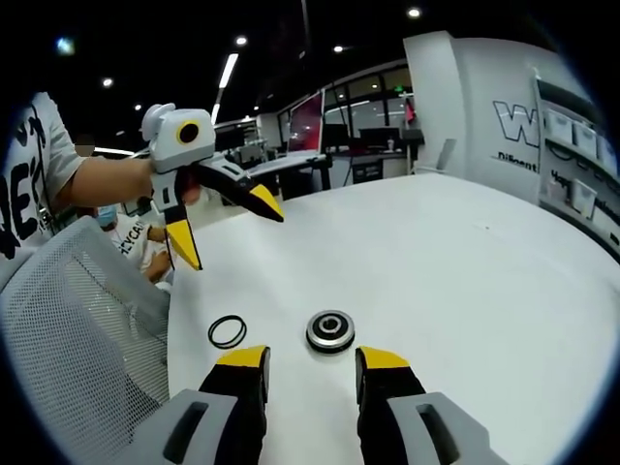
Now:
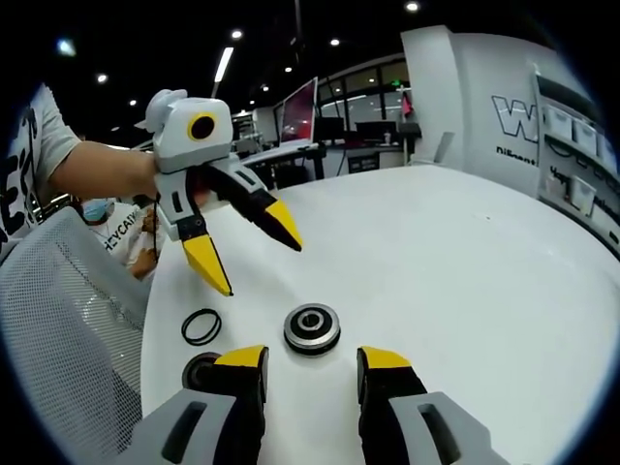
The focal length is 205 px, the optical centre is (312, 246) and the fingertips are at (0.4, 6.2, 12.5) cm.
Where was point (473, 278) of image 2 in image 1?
[470, 286]
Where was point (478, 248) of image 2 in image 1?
[476, 257]
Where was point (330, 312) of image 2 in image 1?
[346, 317]
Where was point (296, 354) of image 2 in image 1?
[317, 353]
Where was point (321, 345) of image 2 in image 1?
[338, 345]
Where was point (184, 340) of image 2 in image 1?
[211, 344]
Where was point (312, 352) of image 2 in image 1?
[330, 351]
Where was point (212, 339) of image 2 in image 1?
[238, 343]
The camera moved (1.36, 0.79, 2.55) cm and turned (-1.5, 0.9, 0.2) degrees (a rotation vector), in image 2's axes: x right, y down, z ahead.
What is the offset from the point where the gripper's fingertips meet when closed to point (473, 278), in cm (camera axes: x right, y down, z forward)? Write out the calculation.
Same point in image 1: (470, 286)
Lens distortion: too large to triangulate
Estimated depth ≈ 18.1 cm
Right of the camera ≈ 18.5 cm
Down from the camera ≈ 3.7 cm
Offset = (right, down, depth) - fingertips = (18.5, 3.7, 18.1) - (0.4, 6.2, 12.5) = (18.1, -2.5, 5.6) cm
If I closed now, would that point be between the fingertips? no
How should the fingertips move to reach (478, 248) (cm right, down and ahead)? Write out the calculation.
Same point in image 1: (476, 257)
Lens distortion: too large to triangulate
Estimated depth ≈ 22.8 cm
Right of the camera ≈ 24.2 cm
Down from the camera ≈ 0.3 cm
Offset = (right, down, depth) - fingertips = (24.2, 0.3, 22.8) - (0.4, 6.2, 12.5) = (23.8, -5.9, 10.3) cm
If I closed now, would that point be between the fingertips? no
